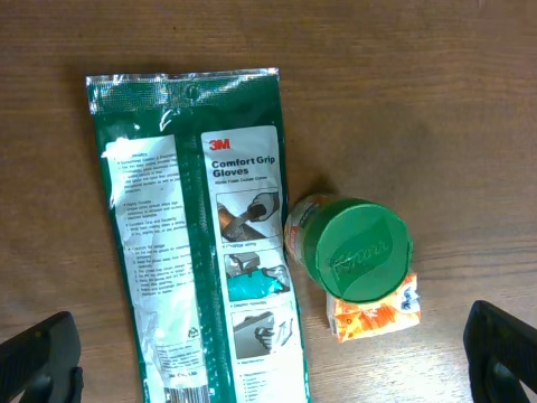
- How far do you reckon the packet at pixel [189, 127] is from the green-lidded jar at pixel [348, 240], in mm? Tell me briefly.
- Approximately 142 millimeters.
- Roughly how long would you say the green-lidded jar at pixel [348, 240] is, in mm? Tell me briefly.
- Around 88 millimeters long.
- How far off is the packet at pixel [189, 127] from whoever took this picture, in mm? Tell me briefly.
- Approximately 272 millimeters.
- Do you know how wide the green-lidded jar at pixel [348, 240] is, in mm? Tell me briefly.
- Somewhere near 62 millimeters.
